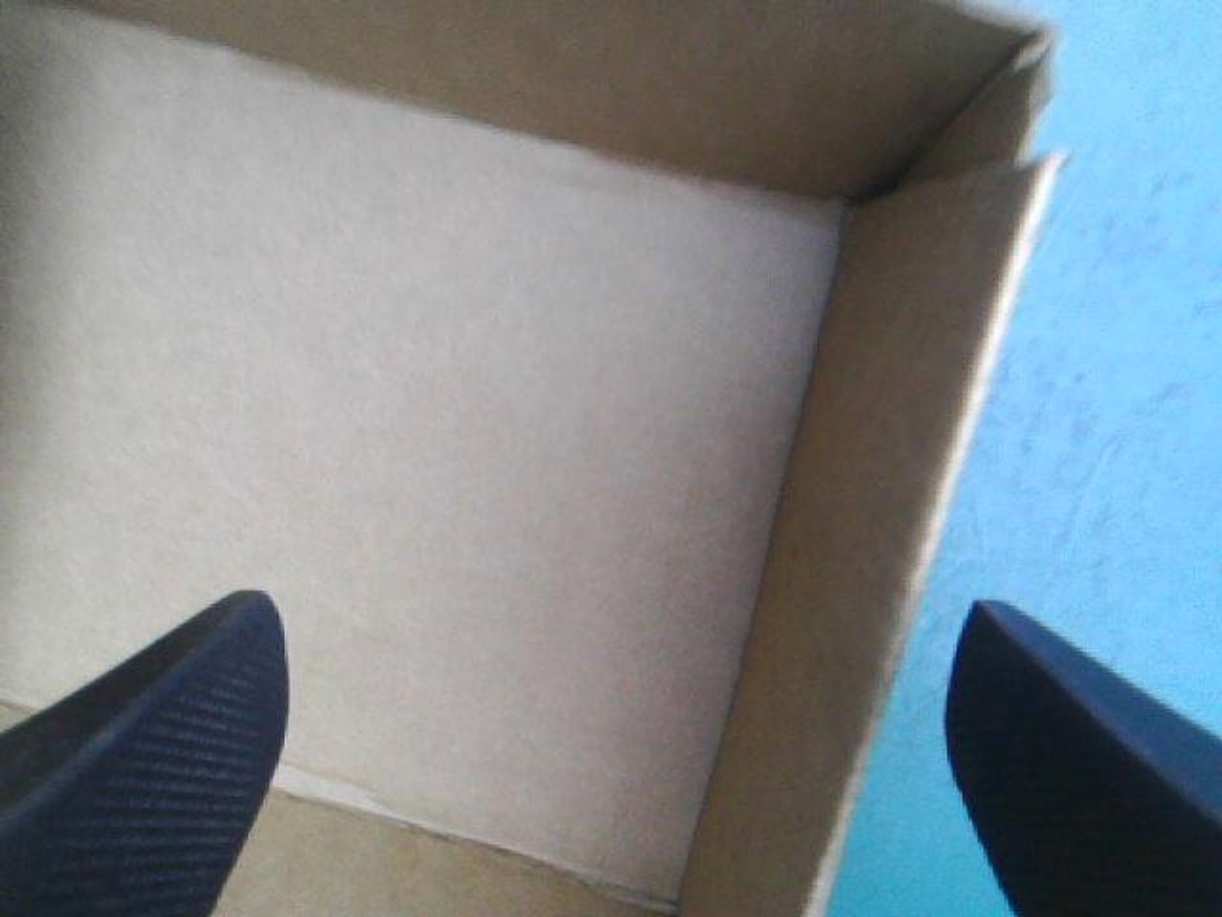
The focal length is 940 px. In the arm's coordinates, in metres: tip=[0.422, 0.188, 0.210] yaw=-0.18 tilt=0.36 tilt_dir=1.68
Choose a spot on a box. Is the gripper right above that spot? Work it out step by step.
Box: pixel (218, 325)
Spot straight below the gripper: (661, 532)
Gap right in the picture ≈ -0.116 m
Gap up in the picture ≈ 0.051 m
Picture right, in the arm's axes = (cos(yaw), sin(yaw)) = (cos(-0.18), sin(-0.18)) = (0.984, -0.179)
Picture up, in the arm's axes = (-sin(yaw), cos(yaw)) = (0.179, 0.984)
Move = gap right · picture right + gap up · picture up = -0.116 · (0.984, -0.179) + 0.051 · (0.179, 0.984) = (-0.105, 0.071) m
Goal = tip + move = (0.422, 0.188) + (-0.105, 0.071) = (0.317, 0.259) m
Length of the move = √((-0.105)² + 0.071²) = 0.127 m
Lined up (within 0.02 m)? 0.127 ≥ 0.02, so no
